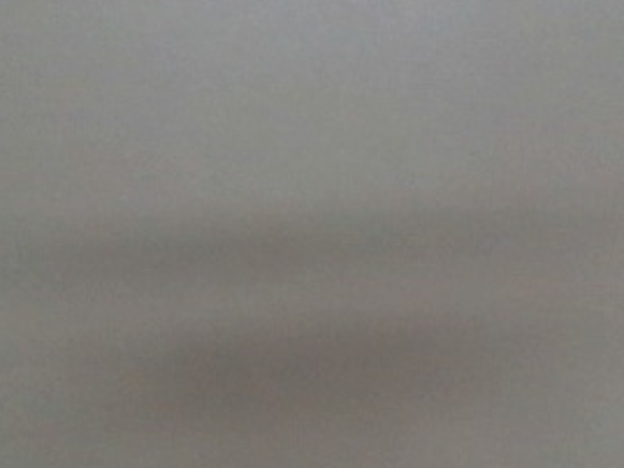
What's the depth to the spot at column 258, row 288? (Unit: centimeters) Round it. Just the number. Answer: 57
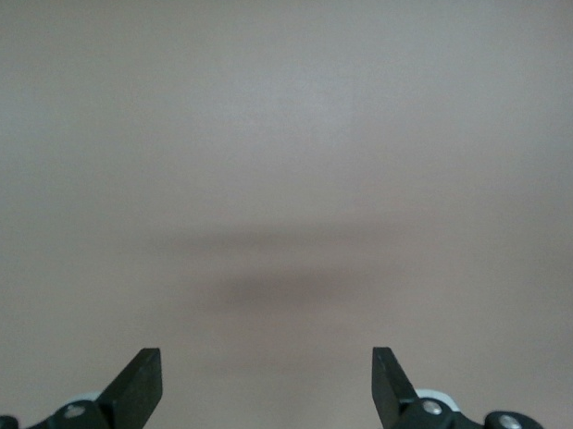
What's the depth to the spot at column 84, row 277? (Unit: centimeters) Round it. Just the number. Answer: 57
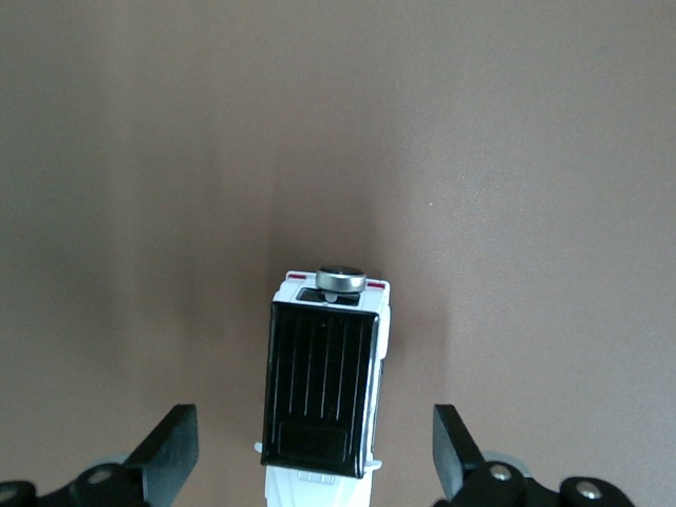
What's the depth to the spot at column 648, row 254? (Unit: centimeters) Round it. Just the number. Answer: 19
